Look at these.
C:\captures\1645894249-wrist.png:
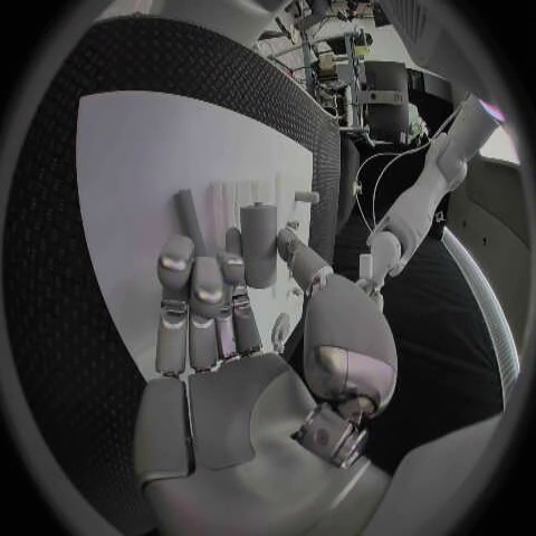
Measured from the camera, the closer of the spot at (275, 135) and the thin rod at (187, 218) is the thin rod at (187, 218).
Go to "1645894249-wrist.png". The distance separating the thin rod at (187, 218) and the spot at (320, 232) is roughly 428mm.
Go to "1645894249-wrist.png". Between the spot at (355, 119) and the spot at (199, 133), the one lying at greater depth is the spot at (355, 119).
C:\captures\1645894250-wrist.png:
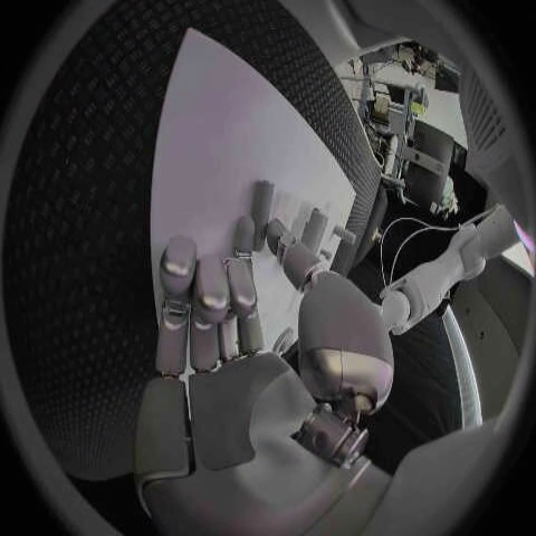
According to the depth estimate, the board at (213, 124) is 77mm from the camera.
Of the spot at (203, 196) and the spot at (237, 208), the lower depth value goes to the spot at (203, 196).
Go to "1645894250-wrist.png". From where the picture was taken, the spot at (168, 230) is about 86mm away.
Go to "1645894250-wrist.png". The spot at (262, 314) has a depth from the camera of 218mm.
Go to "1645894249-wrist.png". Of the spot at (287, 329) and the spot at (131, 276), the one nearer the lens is the spot at (131, 276).
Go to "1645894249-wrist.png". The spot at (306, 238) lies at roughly 354mm from the camera.
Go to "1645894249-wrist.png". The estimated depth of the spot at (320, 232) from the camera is 461mm.
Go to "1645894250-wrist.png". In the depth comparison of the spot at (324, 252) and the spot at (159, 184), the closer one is the spot at (159, 184).
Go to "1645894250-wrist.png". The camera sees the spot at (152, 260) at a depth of 85mm.
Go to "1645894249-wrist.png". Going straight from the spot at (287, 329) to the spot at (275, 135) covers 305mm.
